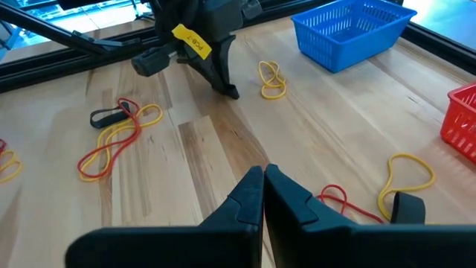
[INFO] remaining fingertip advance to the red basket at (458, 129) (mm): 135
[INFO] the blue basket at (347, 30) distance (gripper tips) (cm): 43.9
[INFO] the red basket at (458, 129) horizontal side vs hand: right
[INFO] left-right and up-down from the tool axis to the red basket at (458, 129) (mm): 209 right and 25 down
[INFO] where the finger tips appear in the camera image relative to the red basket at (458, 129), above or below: below
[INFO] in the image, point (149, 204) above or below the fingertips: below
